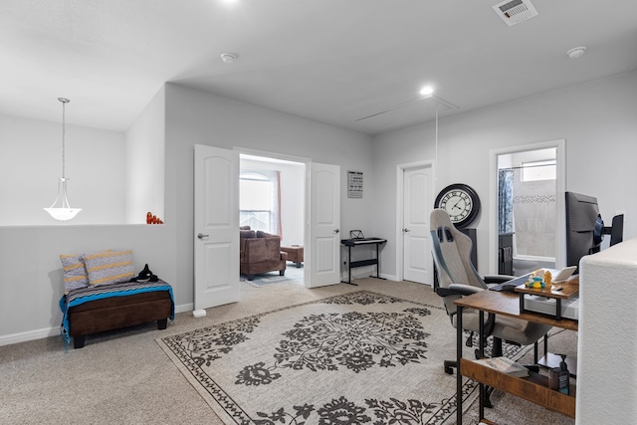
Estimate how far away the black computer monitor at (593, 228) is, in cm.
152.4
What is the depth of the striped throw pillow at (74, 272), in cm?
308.4
